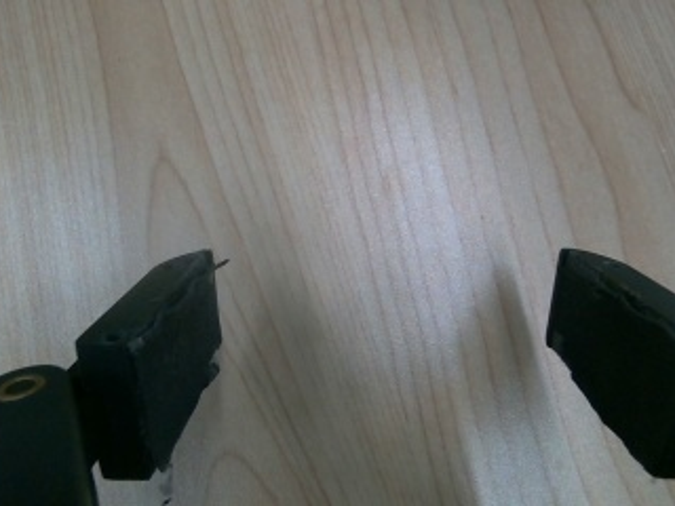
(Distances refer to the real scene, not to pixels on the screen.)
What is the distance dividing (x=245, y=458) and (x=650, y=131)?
137 mm

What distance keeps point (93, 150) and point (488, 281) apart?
10.7 centimetres

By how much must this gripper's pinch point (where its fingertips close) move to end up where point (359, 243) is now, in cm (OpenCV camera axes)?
(-0.6, -0.9, 0.5)

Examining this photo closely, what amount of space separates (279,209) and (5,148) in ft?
0.24

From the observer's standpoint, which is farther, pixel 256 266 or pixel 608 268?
pixel 256 266

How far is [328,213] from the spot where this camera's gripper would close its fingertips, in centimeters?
2.2

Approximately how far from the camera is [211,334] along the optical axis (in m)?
0.09

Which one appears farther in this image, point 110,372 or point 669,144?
point 669,144

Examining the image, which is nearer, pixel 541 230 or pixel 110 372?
pixel 110 372

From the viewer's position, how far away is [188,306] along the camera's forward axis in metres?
0.08

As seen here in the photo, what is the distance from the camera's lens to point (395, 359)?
11.4 centimetres

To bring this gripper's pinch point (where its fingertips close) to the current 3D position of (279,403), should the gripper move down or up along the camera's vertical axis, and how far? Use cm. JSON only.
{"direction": "down", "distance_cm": 3.0}

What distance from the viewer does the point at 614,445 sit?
112mm

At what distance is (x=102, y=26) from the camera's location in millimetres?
125

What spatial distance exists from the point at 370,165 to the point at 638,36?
0.09 meters

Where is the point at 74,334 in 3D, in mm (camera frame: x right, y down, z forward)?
(-64, 20, 113)

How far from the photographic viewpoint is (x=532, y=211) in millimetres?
120

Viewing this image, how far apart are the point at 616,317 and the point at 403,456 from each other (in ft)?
0.20

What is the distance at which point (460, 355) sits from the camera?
0.375 ft

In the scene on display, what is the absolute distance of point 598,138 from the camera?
0.12 m

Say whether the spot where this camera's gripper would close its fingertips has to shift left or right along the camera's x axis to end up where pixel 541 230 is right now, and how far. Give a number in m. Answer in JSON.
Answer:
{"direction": "right", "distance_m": 0.042}

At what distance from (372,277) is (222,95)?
0.06 meters

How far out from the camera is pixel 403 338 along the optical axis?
0.376ft

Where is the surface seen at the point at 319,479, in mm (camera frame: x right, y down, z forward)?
(-4, 54, 109)

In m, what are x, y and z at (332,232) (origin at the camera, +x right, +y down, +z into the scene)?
(-0.001, -0.005, 0.118)
